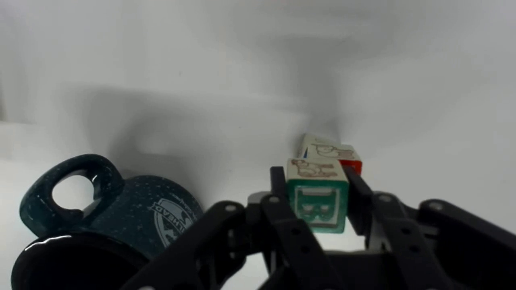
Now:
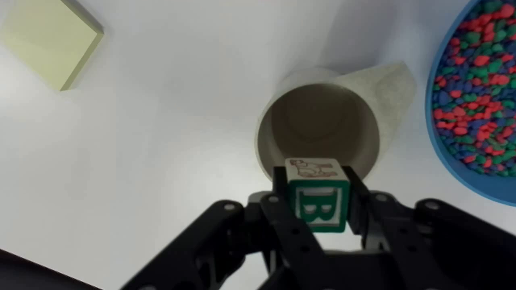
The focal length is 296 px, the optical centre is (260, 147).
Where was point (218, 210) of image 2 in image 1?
on the gripper
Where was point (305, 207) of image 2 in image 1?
moved
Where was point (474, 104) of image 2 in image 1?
out of view
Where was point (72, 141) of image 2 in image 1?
out of view
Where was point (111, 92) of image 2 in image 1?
out of view
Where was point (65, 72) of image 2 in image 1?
out of view
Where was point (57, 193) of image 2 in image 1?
out of view
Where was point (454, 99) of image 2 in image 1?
out of view
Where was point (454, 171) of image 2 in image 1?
out of view
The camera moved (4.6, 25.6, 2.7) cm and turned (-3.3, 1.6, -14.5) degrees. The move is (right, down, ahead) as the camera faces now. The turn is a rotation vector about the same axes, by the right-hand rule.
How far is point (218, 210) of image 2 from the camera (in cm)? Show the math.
Same point in image 1: it moves with the camera, so can't triangulate
Depth by eye: about 11.8 cm
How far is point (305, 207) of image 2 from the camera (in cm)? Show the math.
Same point in image 1: it moved, so can't triangulate
Depth by eye: about 15.0 cm
